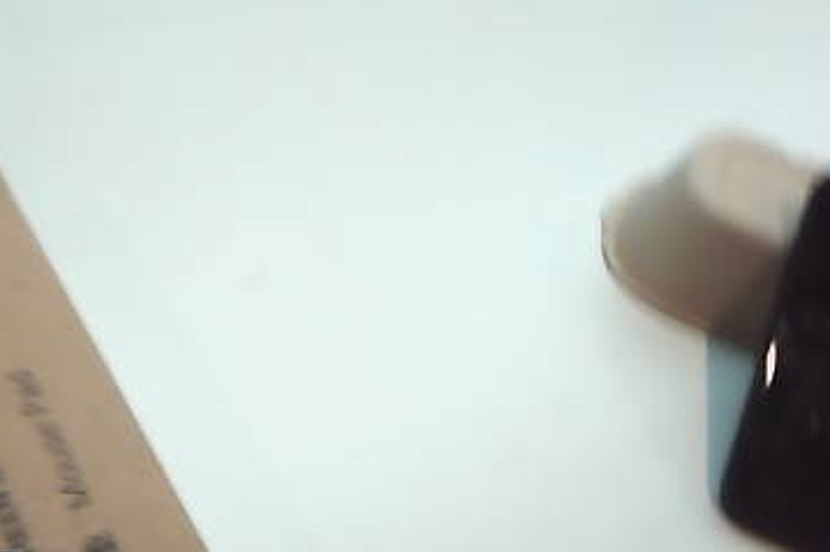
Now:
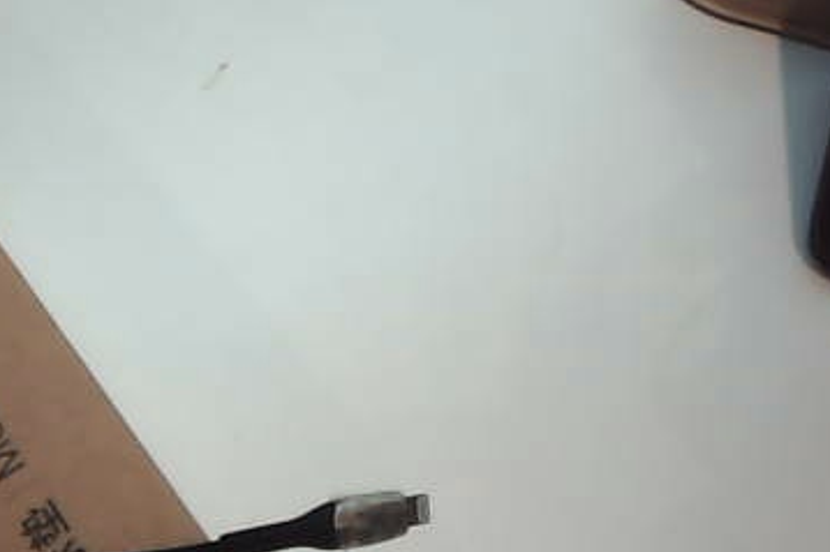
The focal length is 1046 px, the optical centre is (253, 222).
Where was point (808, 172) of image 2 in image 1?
[722, 446]
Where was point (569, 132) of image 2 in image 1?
[533, 378]
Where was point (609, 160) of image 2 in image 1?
[563, 405]
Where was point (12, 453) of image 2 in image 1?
[83, 493]
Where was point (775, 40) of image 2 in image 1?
[704, 335]
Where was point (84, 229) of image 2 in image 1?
[131, 374]
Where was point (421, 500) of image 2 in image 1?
out of view
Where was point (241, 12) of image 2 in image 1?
[281, 237]
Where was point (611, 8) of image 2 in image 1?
[575, 292]
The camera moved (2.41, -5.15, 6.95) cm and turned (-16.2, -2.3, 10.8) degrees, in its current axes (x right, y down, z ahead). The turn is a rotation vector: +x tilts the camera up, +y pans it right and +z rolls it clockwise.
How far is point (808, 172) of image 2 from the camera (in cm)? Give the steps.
In image 1: (722, 446)
Lens distortion: small
Without the rotation = (722, 446) rotated by (16.2, 2.3, -10.8) degrees = (776, 53)
Parallax in y = 53 - 172 = -119 px
Pixels from centre = 53 - 222 = -169 px
Depth = (focal length × move down - pixels from centre × move ahead) / parallax = (1046 × (-5.15) - (-169) × 6.95) / (-119) = (-5386.9 - (-1174.55)) / (-119) = -4212.35 / (-119) = 35.4 cm
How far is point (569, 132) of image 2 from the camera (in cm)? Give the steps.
In image 1: (533, 378)
Lens distortion: small
Without the rotation = (533, 378) rotated by (16.2, 2.3, -10.8) degrees = (577, 22)
Parallax in y = 22 - 132 = -110 px
Pixels from centre = 22 - 222 = -200 px
Depth = (focal length × move down - pixels from centre × move ahead) / parallax = (1046 × (-5.15) - (-200) × 6.95) / (-110) = (-5386.9 - (-1390)) / (-110) = -3996.9 / (-110) = 36.3 cm
